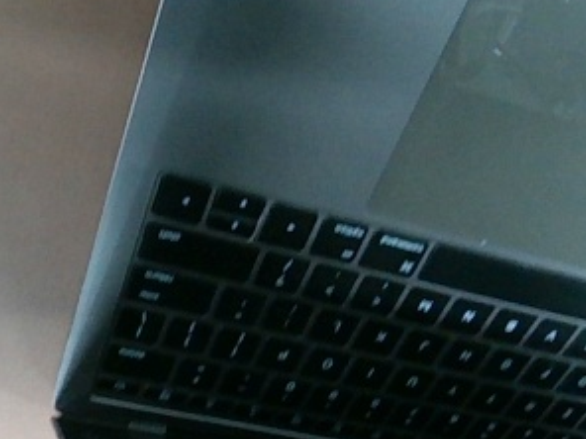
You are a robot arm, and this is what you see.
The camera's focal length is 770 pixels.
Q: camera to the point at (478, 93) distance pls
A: Roughly 25.3 cm.
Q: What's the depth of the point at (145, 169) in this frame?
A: Roughly 24.6 cm.
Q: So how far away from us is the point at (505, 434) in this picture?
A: Roughly 34.2 cm.
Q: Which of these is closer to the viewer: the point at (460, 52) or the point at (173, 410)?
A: The point at (460, 52).
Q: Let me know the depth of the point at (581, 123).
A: Roughly 26.6 cm.
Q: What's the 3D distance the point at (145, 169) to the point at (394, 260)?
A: Roughly 9.5 cm.
